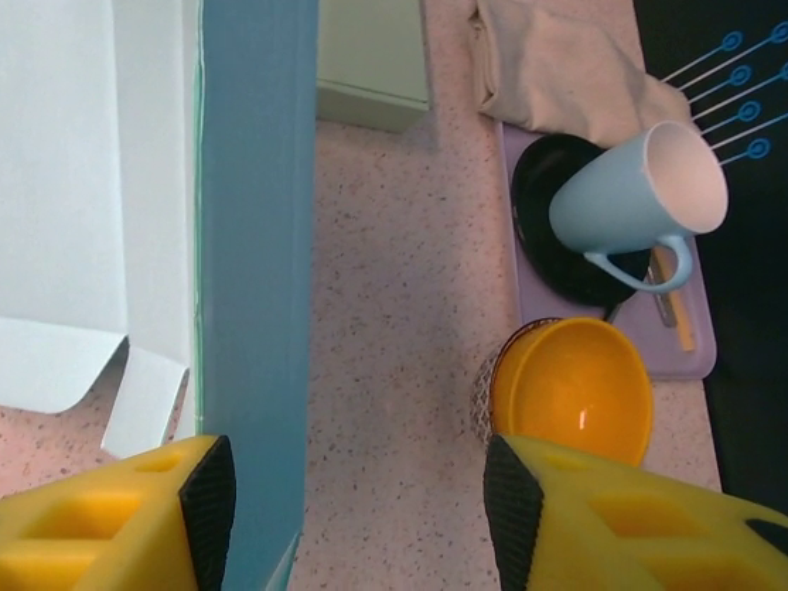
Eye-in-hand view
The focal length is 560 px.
On the screen, to get to the mug, which vertical direction does the bowl @ (570,385) need to take?
up
Say left or right: where is the bowl @ (570,385) relative to the gripper in the picture?
right
which way from the mug is the gripper in the image, left or right?
left
